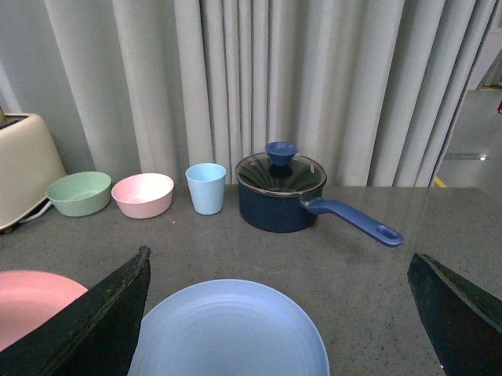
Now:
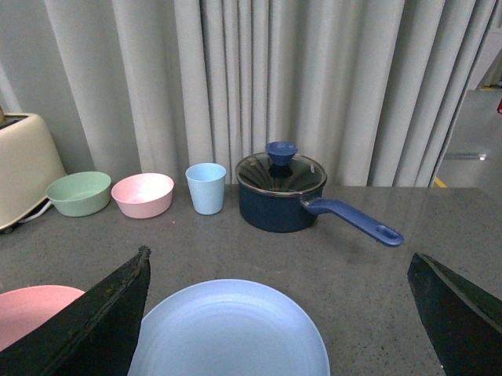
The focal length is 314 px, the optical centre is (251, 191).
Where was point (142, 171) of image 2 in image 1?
[142, 171]
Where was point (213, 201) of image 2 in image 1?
[213, 201]
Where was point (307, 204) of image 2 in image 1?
[306, 204]
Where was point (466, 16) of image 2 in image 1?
[466, 16]
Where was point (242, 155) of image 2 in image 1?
[242, 155]
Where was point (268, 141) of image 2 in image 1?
[268, 141]
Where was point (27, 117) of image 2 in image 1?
[27, 117]
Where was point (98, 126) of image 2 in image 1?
[98, 126]
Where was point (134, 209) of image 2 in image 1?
[134, 209]
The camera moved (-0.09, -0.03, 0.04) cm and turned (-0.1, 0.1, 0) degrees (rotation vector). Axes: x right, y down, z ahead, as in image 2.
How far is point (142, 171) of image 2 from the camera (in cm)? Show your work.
Same point in image 1: (142, 171)
Lens distortion: small
With the camera's turn undone = (142, 171) rotated by (0.1, -0.1, 0) degrees = (141, 170)
Shift in x = 141 − 142 = -1 px, too small to triangulate
Depth ≈ 70.3 cm
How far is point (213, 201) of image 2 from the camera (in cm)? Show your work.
Same point in image 1: (213, 201)
Lens distortion: small
With the camera's turn undone = (213, 201) rotated by (0.1, -0.1, 0) degrees = (212, 200)
Shift in x = 212 − 213 = -1 px, too small to triangulate
Depth ≈ 59.5 cm
